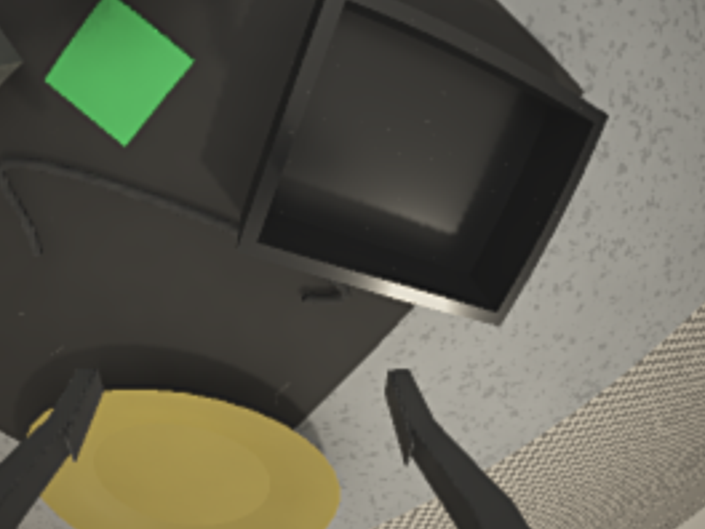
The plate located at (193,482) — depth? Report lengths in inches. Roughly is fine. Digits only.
13
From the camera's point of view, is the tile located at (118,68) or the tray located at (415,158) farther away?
tray
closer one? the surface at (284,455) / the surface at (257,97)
surface at (257,97)
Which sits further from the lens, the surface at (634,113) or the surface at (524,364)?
surface at (524,364)
